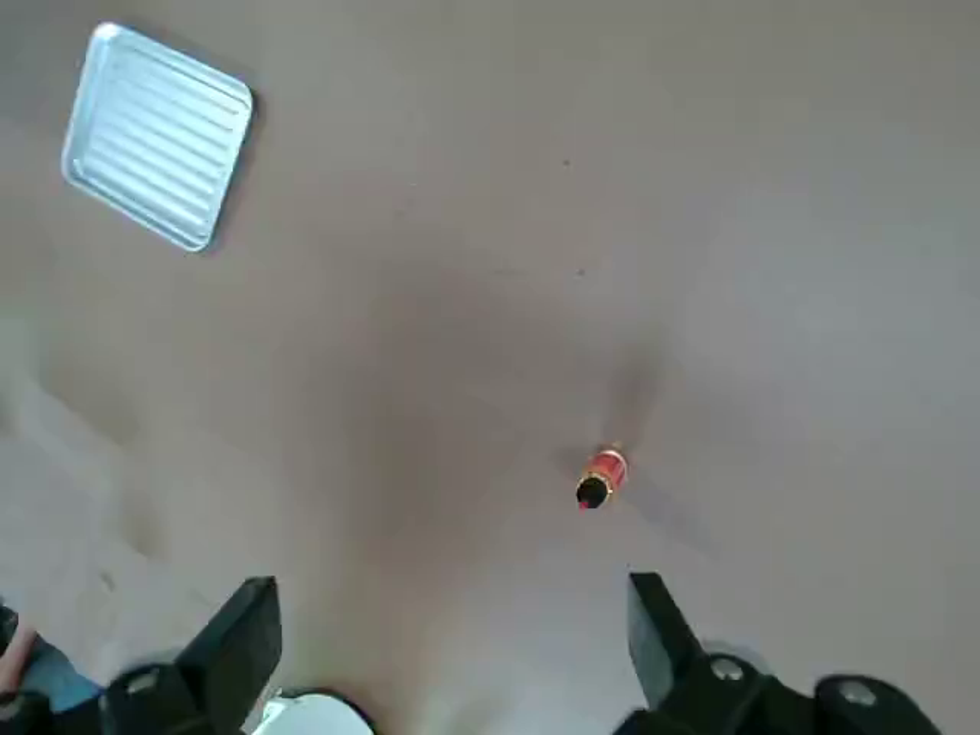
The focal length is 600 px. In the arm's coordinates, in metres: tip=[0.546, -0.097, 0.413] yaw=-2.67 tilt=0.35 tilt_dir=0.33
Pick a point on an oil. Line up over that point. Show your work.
Oil: pixel (601, 475)
Spot straight below the gripper: (640, 399)
Gap right in the picture ≈ -0.021 m
Gap up in the picture ≈ -0.053 m
Picture right, in the arm's axes = (cos(yaw), sin(yaw)) = (cos(-2.67), sin(-2.67)) = (-0.891, -0.454)
Picture up, in the arm's axes = (-sin(yaw), cos(yaw)) = (0.454, -0.891)
Move = gap right · picture right + gap up · picture up = -0.021 · (-0.891, -0.454) + (-0.053) · (0.454, -0.891) = (-0.005, 0.057) m
New position = tip + move = (0.546, -0.097) + (-0.005, 0.057) = (0.541, -0.040) m
Length of the move = √((-0.005)² + 0.057²) = 0.057 m
Lined up before moving (within 0.02 m)? 0.057 ≥ 0.02, so no
